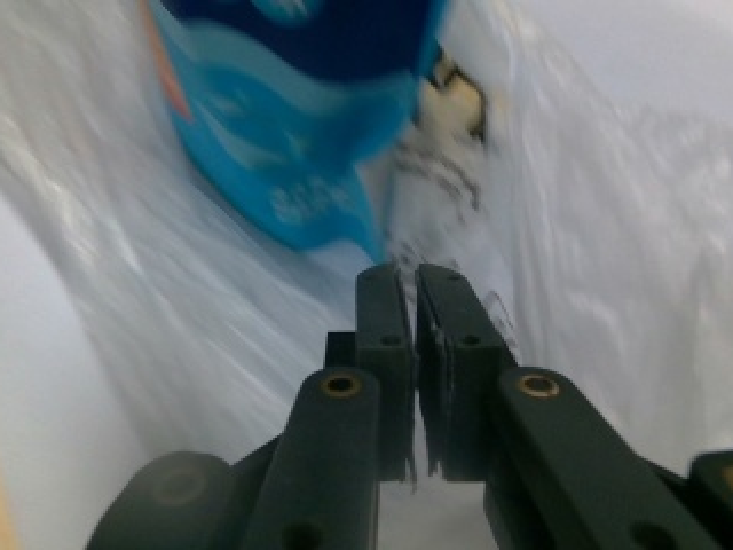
Which is at a greater distance from the camera, the surface at (324, 90) or the surface at (715, 333)?
the surface at (715, 333)
Which object has the greater depth, the surface at (314, 90) or the surface at (276, 154)?
the surface at (276, 154)
I want the one farther from the camera, the surface at (53, 184) or the surface at (285, 179).
the surface at (53, 184)
What's the depth of the surface at (221, 113) in this frame, in cm? Spell it out.
twelve centimetres
